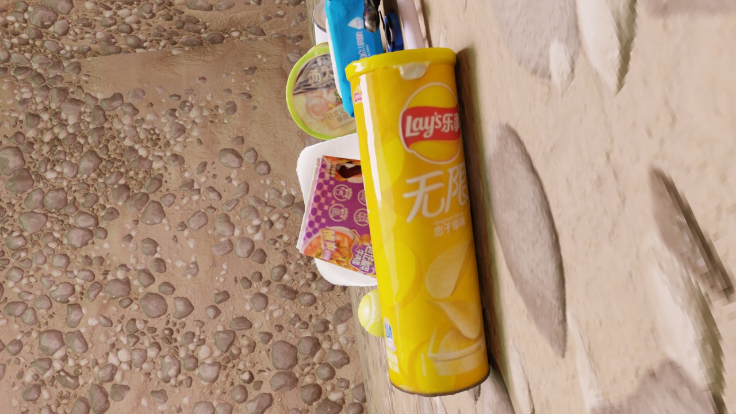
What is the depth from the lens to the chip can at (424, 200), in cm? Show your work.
Opposite edges: (400, 51), (435, 396)
Physical size parallel to the image plane ~ 23.0 cm
Size in pixels = sqrt((435 - 400)**2 + (396 - 51)**2) = 347 px
Focal length ~ 530 px
Depth = focal length * physical size / size in pixels = 530 * 23.0 / 347 = 35.1 cm
